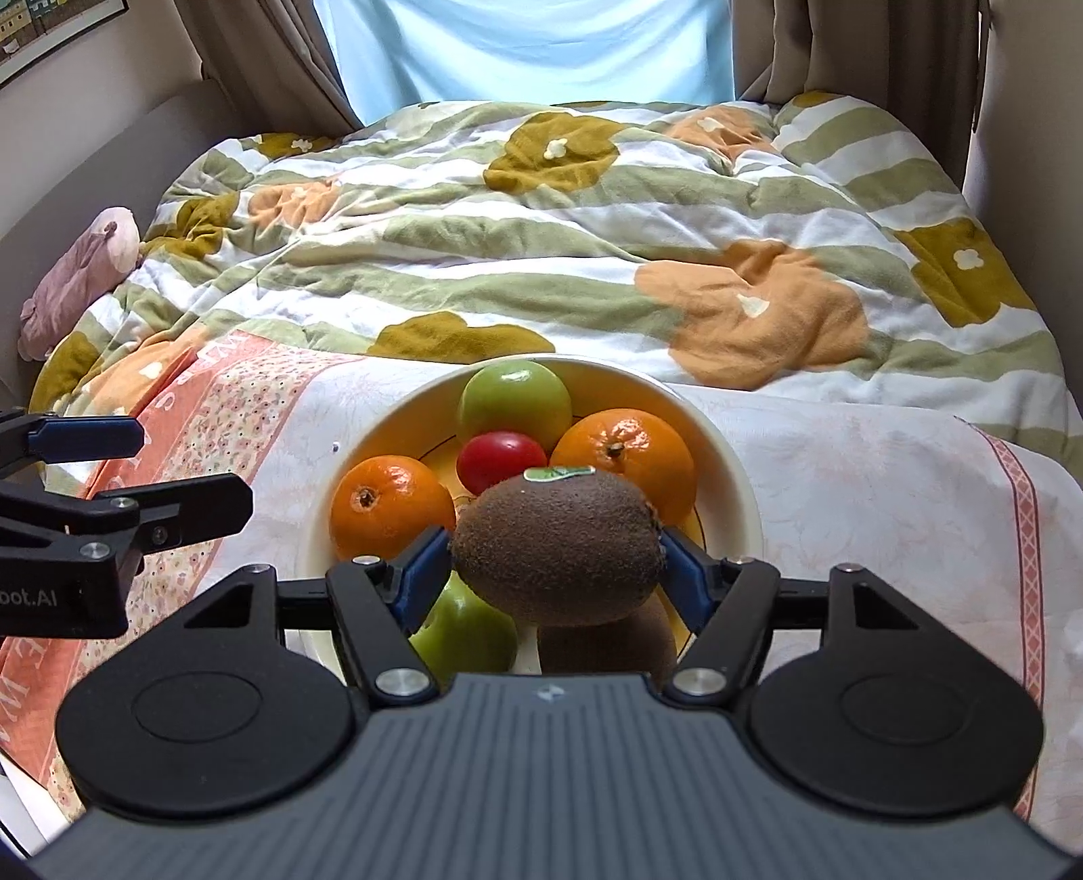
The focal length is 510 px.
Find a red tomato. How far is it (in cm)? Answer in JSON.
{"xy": [501, 461], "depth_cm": 19.2}
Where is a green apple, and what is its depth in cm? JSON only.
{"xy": [515, 403], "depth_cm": 21.4}
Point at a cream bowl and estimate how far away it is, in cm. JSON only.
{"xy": [735, 474], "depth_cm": 19.5}
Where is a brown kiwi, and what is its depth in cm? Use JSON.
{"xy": [559, 545], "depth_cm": 11.2}
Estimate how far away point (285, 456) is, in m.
0.291
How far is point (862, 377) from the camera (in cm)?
46.4
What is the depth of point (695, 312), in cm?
53.6
